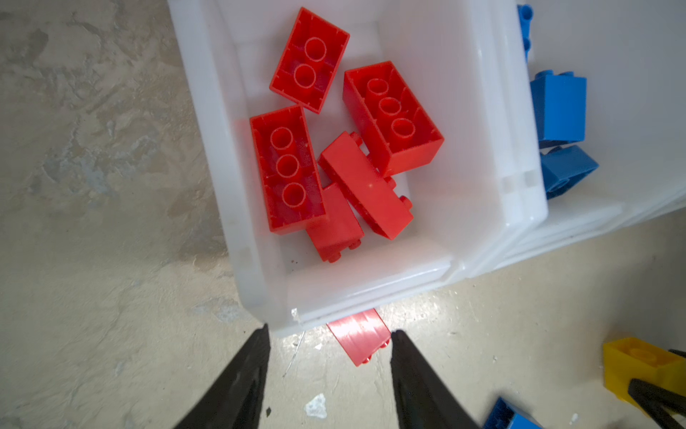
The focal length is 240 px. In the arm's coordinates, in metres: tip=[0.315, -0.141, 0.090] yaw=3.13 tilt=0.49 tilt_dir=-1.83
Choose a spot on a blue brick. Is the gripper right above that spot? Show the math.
Blue brick: at (558, 93)
Where the gripper would land: (321, 310)
Gap right in the picture ≈ 0.154 m
Gap up in the picture ≈ 0.120 m
Picture right, in the arm's axes = (cos(yaw), sin(yaw)) = (cos(3.13), sin(3.13)) = (-1.000, 0.012)
Picture up, in the arm's axes = (-sin(yaw), cos(yaw)) = (-0.012, -1.000)
Move = gap right × picture right + gap up × picture up = 0.154 × (-1.000, 0.012) + 0.120 × (-0.012, -1.000) = (-0.155, -0.118) m
Goal = tip + move = (0.315, -0.141) + (-0.155, -0.118) = (0.160, -0.259) m
Length of the move = √((-0.155)² + (-0.118)²) = 0.195 m
Lined up (within 0.02 m)? 0.195 ≥ 0.02, so no
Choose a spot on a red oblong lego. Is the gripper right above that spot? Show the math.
Red oblong lego: at (318, 42)
Where the gripper would land: (321, 310)
Gap right in the picture ≈ -0.001 m
Gap up in the picture ≈ 0.143 m
Picture right, in the arm's axes = (cos(yaw), sin(yaw)) = (cos(3.13), sin(3.13)) = (-1.000, 0.012)
Picture up, in the arm's axes = (-sin(yaw), cos(yaw)) = (-0.012, -1.000)
Move = gap right × picture right + gap up × picture up = -0.001 × (-1.000, 0.012) + 0.143 × (-0.012, -1.000) = (-0.001, -0.143) m
Goal = tip + move = (0.315, -0.141) + (-0.001, -0.143) = (0.314, -0.284) m
Length of the move = √((-0.001)² + (-0.143)²) = 0.143 m
Lined up (within 0.02 m)? 0.143 ≥ 0.02, so no
